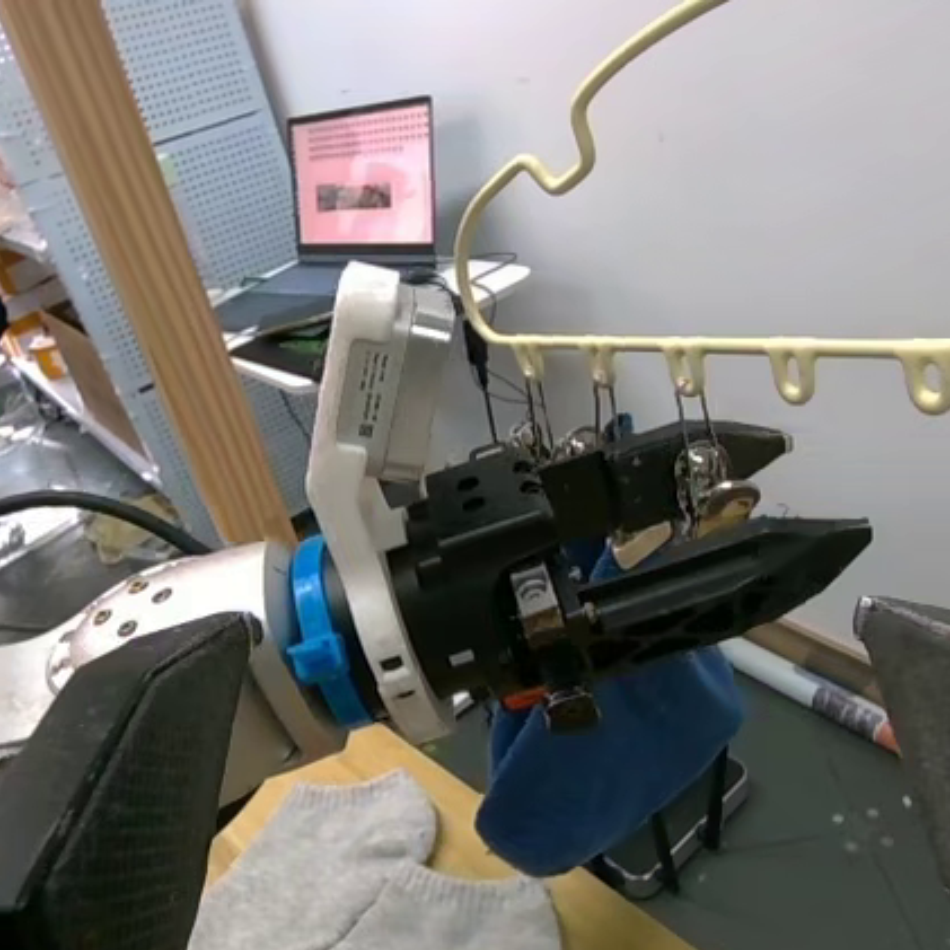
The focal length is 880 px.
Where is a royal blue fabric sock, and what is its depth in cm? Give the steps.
Pixel: (567, 795)
Endpoints: (481, 806), (738, 726)
Span in pixels = sqrt((738 - 481)^2 + (806 - 726)^2) = 269 px
Physical span: about 9.8 cm
Depth = focal length * physical span / span in pixels = 880 * 9.8 / 269 = 32.1 cm
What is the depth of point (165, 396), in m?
0.51
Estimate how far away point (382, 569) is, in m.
0.20
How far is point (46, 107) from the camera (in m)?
0.42
